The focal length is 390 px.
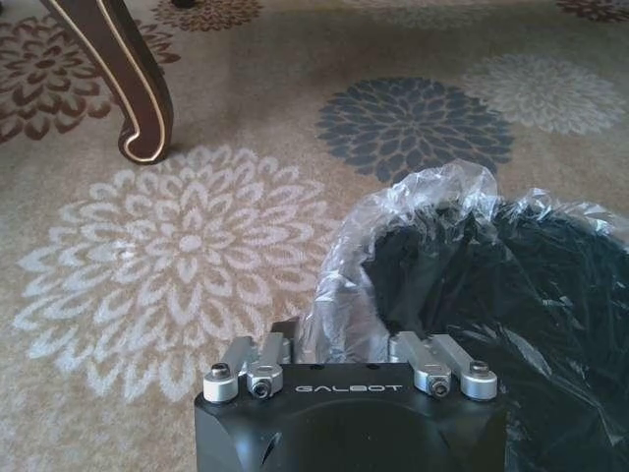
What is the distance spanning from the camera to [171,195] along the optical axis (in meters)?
0.627

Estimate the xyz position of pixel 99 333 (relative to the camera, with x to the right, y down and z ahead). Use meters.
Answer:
(-0.266, 0.113, 0.473)

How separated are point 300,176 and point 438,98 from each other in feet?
1.259

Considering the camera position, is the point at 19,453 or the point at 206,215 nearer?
the point at 19,453

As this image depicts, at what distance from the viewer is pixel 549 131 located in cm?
75.6

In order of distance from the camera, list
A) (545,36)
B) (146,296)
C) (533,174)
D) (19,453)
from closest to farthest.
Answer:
(19,453) → (146,296) → (533,174) → (545,36)

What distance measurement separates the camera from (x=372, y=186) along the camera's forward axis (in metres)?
0.650

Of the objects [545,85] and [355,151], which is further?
[545,85]

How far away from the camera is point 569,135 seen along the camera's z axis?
75.0 cm

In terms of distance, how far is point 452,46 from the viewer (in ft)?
3.222

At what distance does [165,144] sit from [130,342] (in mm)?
346

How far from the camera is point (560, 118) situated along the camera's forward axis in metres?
0.784

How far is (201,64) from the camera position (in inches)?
35.46

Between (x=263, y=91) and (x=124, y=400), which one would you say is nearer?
(x=124, y=400)

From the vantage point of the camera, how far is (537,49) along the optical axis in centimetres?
97.7

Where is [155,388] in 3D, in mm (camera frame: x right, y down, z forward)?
(-180, 165, 432)

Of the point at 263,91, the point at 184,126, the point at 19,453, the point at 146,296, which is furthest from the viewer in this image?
the point at 263,91

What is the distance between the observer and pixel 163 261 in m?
0.544

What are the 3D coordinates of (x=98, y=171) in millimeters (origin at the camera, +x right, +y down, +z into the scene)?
(-373, -120, 659)

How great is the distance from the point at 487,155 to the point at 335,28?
1.957 feet

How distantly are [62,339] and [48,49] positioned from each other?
0.816m

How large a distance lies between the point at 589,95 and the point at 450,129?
359mm

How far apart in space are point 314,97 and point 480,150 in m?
0.350
